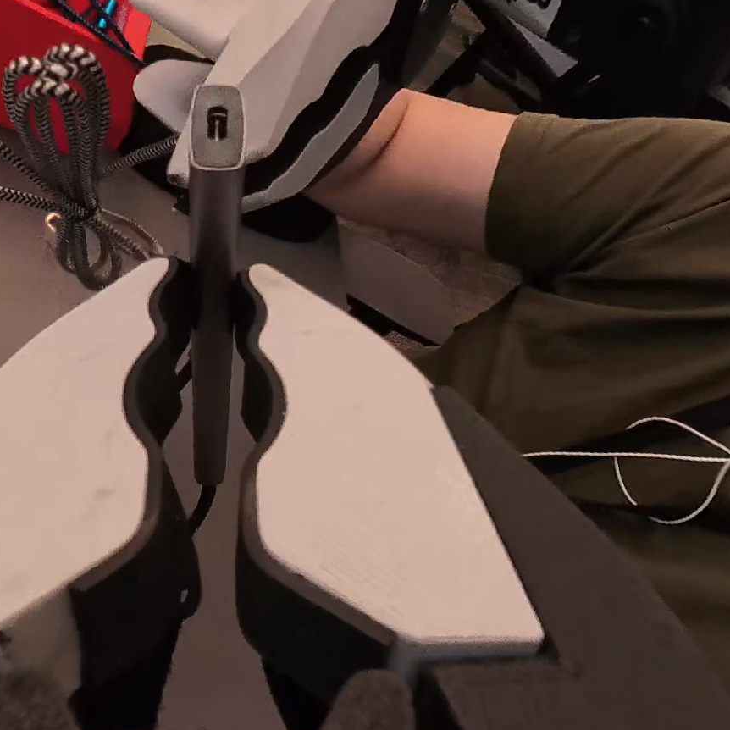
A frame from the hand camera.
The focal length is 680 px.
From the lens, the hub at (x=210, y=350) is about 0.133 m away.
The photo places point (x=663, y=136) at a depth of 0.448 m.
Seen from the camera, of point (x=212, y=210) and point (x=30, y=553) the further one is point (x=212, y=210).
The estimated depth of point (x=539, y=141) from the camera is 0.465 m.
